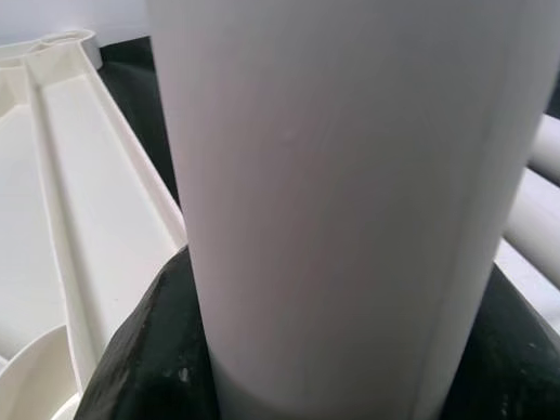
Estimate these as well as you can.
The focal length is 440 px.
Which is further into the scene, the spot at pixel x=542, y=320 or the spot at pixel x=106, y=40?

spot at pixel x=106, y=40

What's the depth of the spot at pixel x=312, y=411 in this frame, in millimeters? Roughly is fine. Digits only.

58

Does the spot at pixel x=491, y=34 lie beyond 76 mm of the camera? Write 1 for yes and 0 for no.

0

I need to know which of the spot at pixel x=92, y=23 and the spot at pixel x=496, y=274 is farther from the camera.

spot at pixel x=92, y=23

